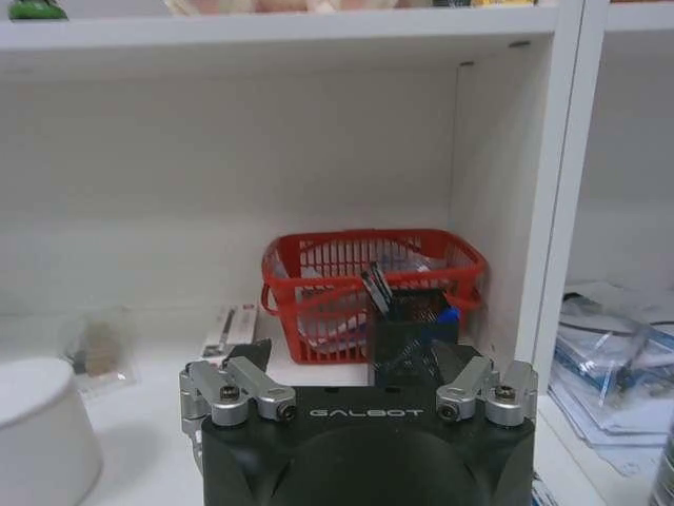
The surface at column 37, row 163 is at a depth of 55.5 centimeters.
From the lens, the surface at column 355, row 77 is about 52.9 centimeters away.
In the comparison between the surface at column 398, row 289 and the surface at column 239, row 413, the closer to the camera is the surface at column 239, row 413.
The range from the camera to the surface at column 266, row 325 is 57.0 centimeters.
From the surface at column 464, row 296 to the surface at column 266, row 325 it is 27.0 centimeters.
Taking depth into account, the surface at column 355, row 77 and the surface at column 271, row 421 are 49.9 centimeters apart.
The camera is separated from the surface at column 271, row 421 by 11.8 centimeters.
The depth of the surface at column 464, row 296 is 45.0 centimeters.
